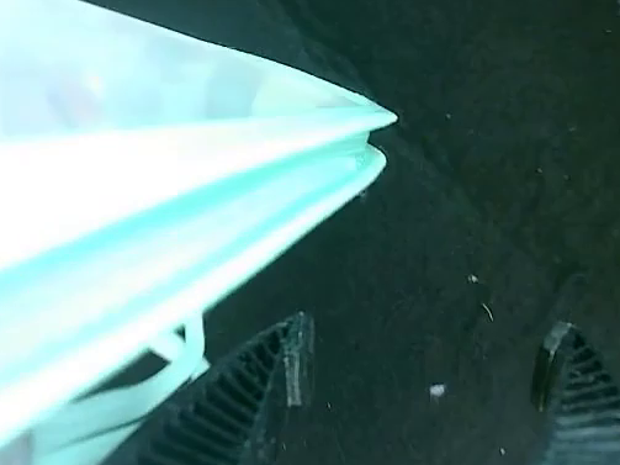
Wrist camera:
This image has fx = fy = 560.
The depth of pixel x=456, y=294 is 8.8 in.
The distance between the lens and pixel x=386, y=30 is 8.9 in.
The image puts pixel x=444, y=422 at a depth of 9.0 in.
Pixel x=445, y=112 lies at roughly 8.8 in from the camera.
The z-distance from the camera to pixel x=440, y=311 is 8.8 in.
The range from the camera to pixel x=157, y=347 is 8.9 in.
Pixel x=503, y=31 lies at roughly 8.6 in from the camera.
